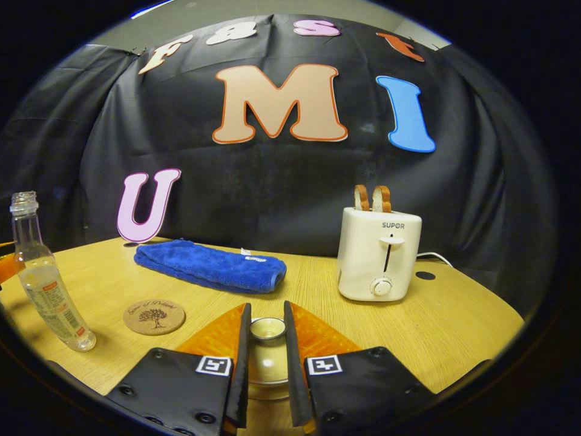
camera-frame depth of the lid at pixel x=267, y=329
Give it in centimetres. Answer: 11.3
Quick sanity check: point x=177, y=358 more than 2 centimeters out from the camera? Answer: yes
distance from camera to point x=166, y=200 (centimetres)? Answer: 54.9
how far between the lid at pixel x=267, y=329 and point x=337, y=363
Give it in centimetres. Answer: 6.9
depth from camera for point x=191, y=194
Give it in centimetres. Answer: 57.3
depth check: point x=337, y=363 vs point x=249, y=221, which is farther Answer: point x=249, y=221
